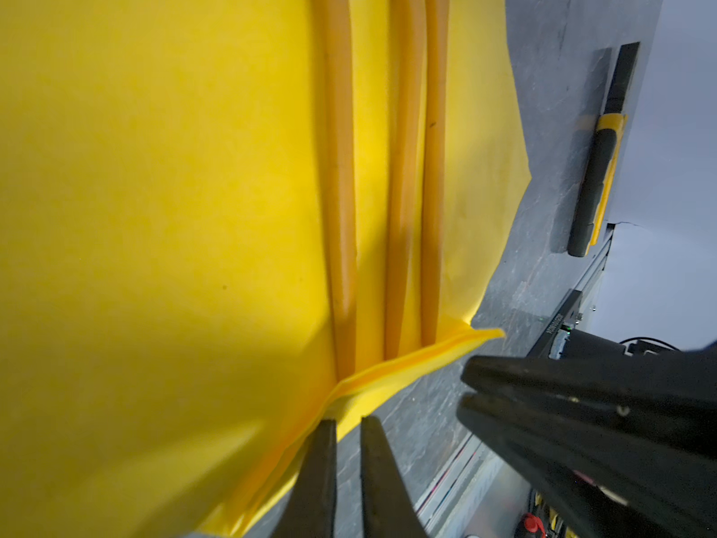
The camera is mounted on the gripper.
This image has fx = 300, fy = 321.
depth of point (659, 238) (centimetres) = 51.6
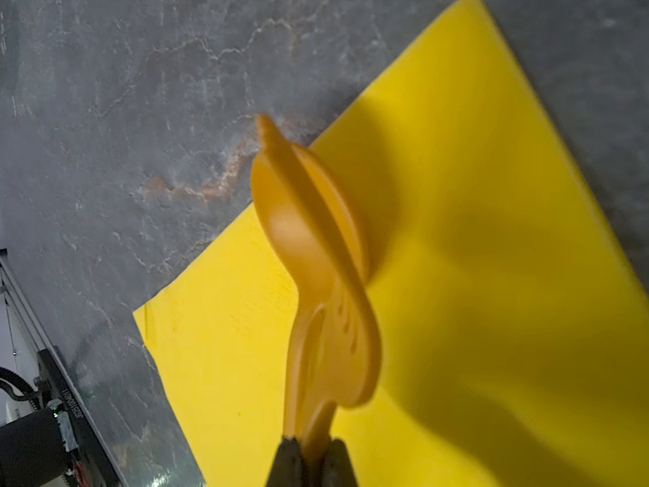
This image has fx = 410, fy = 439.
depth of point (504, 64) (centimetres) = 7.8
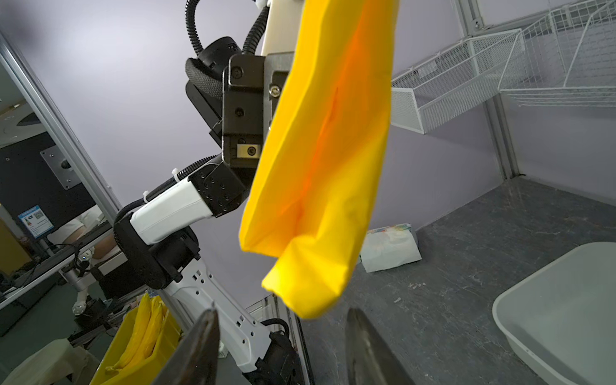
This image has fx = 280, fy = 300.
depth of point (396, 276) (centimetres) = 73.3
